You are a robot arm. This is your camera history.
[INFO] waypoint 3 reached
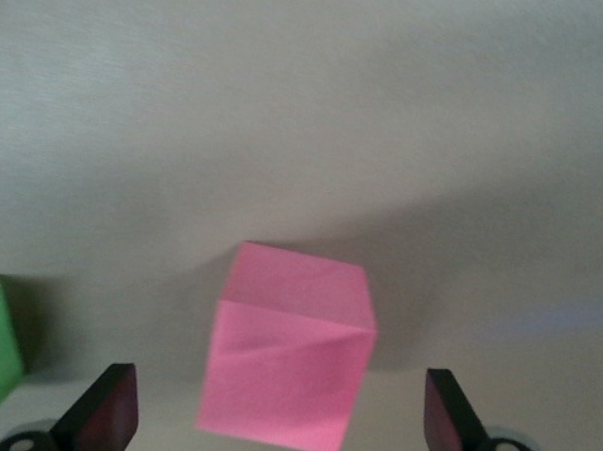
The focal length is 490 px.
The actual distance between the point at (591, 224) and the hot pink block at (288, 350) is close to 154 mm.
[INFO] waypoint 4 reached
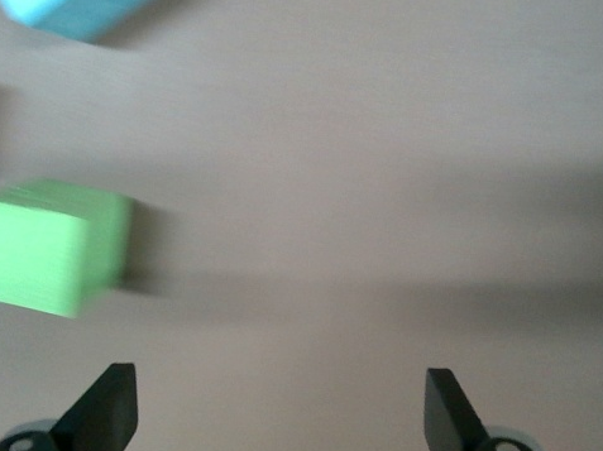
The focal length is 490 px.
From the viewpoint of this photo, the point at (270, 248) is 321 mm away.
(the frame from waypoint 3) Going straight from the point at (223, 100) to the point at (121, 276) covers 102 mm.
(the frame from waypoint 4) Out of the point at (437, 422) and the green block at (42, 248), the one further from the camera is the green block at (42, 248).
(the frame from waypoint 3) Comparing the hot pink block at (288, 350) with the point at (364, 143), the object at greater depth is the point at (364, 143).
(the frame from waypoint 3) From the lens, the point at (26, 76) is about 215 mm away.
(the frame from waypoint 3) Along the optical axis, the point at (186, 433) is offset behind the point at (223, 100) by 59 mm.
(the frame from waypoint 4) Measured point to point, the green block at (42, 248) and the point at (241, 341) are 139 mm apart.
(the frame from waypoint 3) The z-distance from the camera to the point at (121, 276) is 245 mm.
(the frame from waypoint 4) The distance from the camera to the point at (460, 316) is 321 mm.
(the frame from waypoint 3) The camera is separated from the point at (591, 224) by 226 mm.
